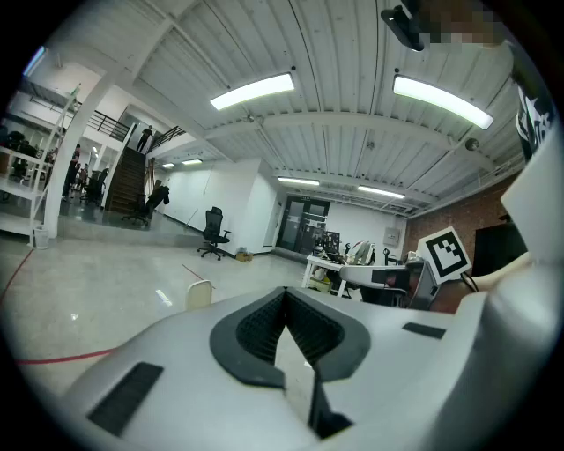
I'm wondering how far pixel x=396, y=216 is from the trash bin located at x=198, y=293. Roughly is fine. ~583 centimeters
20 centimeters: is the trash bin located at x=198, y=293 farther than that from the camera? yes
Distance of pixel x=396, y=216 from the lens? Roughly is fine. ~404 centimeters
Which is at a greater distance from the camera, pixel x=380, y=222 or pixel x=306, y=111? pixel x=380, y=222
